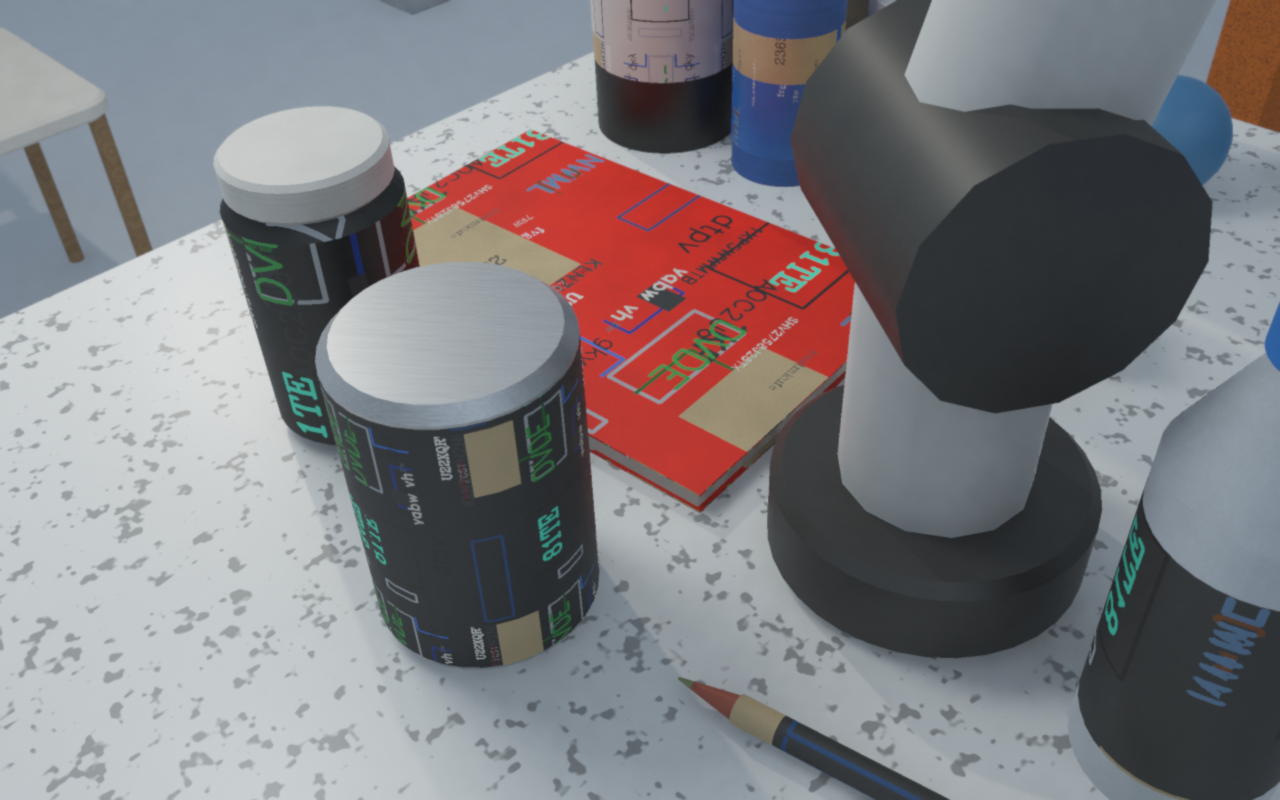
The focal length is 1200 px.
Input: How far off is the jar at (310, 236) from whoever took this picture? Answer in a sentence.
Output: From the viewpoint of this photo, the jar at (310, 236) is 39.8 cm away.
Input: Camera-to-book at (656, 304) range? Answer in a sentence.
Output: The camera sees the book at (656, 304) at a depth of 51.2 cm.
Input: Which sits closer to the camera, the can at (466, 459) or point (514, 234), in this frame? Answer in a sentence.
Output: Comparing how far the can at (466, 459) and point (514, 234) are from the camera, the nearer is the can at (466, 459).
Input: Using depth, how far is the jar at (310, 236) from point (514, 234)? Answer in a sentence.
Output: Taking depth into account, the jar at (310, 236) and point (514, 234) are 17.0 cm apart.
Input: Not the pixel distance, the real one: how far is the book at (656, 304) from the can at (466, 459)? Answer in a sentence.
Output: The direct distance between the book at (656, 304) and the can at (466, 459) works out to 20.8 cm.
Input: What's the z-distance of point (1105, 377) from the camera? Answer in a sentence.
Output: Point (1105, 377) appears at a camera distance of 31.9 cm.
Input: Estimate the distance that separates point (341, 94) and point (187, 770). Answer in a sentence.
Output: The distance from point (341, 94) to point (187, 770) is 265.7 cm.
